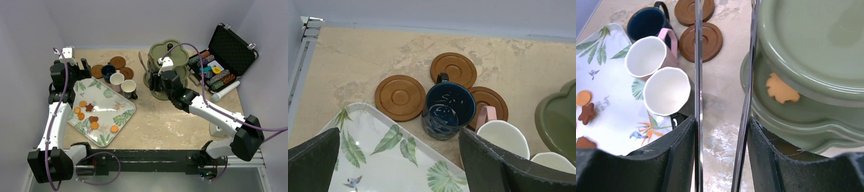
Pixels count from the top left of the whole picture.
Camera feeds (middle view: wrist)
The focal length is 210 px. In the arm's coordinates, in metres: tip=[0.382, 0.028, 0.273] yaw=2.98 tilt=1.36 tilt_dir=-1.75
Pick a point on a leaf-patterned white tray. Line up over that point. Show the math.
Leaf-patterned white tray: pixel (390, 176)
Spot straight below the gripper: (395, 182)
Offset right in the picture ≈ -0.008 m
Offset up in the picture ≈ 0.009 m
Picture right, in the arm's axes = (cos(yaw), sin(yaw)) = (cos(2.98), sin(2.98)) = (-0.987, 0.161)
Picture up, in the arm's axes = (-sin(yaw), cos(yaw)) = (-0.161, -0.987)
Move = offset right × picture right + offset up × picture up = -0.008 × (-0.987, 0.161) + 0.009 × (-0.161, -0.987) = (0.006, -0.010) m
New position = tip + move = (0.382, 0.028) + (0.006, -0.010) = (0.388, 0.018) m
Distance to move = √(0.006² + (-0.010)²) = 0.012 m
Already lined up (within 0.02 m)? 0.012 < 0.02, so yes
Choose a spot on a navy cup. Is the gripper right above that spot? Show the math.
Navy cup: pixel (449, 111)
Spot straight below the gripper: (395, 182)
Offset right in the picture ≈ 0.105 m
Offset up in the picture ≈ 0.133 m
Picture right, in the arm's axes = (cos(yaw), sin(yaw)) = (cos(2.98), sin(2.98)) = (-0.987, 0.161)
Picture up, in the arm's axes = (-sin(yaw), cos(yaw)) = (-0.161, -0.987)
Move = offset right × picture right + offset up × picture up = 0.105 × (-0.987, 0.161) + 0.133 × (-0.161, -0.987) = (-0.125, -0.114) m
New position = tip + move = (0.382, 0.028) + (-0.125, -0.114) = (0.257, -0.086) m
Distance to move = √((-0.125)² + (-0.114)²) = 0.169 m
Lined up (within 0.02 m)? 0.169 ≥ 0.02, so no
